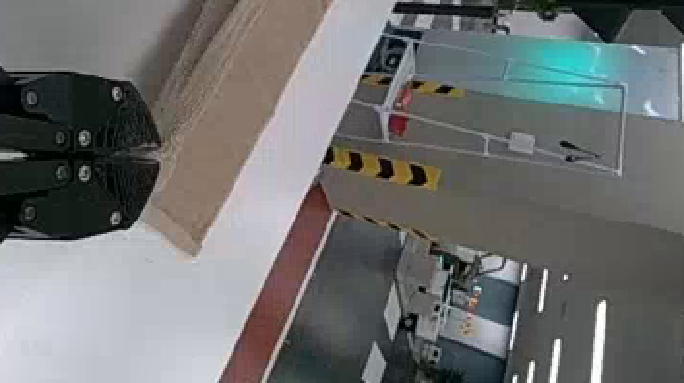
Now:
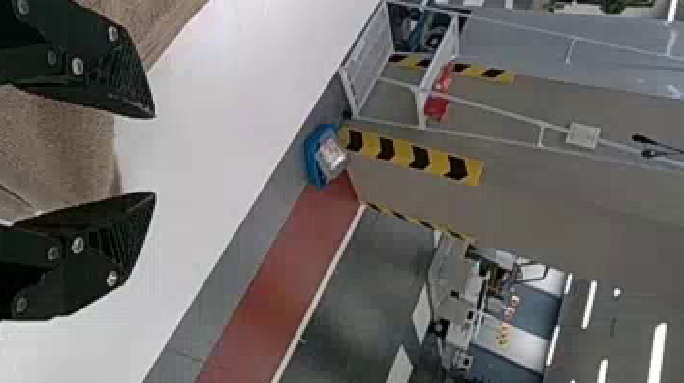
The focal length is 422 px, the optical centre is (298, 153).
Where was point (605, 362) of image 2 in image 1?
[558, 342]
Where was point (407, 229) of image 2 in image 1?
[376, 231]
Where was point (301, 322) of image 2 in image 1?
[284, 324]
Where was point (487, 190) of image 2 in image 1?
[445, 194]
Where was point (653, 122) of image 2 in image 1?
[577, 129]
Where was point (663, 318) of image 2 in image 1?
[604, 296]
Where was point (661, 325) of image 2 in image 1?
[602, 303]
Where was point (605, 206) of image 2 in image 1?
[542, 203]
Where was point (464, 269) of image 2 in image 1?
[429, 265]
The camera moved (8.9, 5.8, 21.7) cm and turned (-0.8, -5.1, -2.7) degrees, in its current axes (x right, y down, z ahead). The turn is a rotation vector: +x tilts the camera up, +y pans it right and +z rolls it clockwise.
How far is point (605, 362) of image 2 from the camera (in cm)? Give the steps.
Same point in image 1: (558, 342)
Lens distortion: small
With the camera's turn undone = (558, 342) rotated by (0.8, 5.1, 2.7) degrees = (601, 360)
Parallax in x = 601 − 605 = -4 px, too small to triangulate
Depth ≈ 664.5 cm
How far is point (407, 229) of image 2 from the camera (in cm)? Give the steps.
Same point in image 1: (376, 231)
Lens distortion: small
With the camera's turn undone = (376, 231) rotated by (0.8, 5.1, 2.7) degrees = (412, 231)
Parallax in x = 412 − 407 = 5 px, too small to triangulate
Depth ≈ 447.7 cm
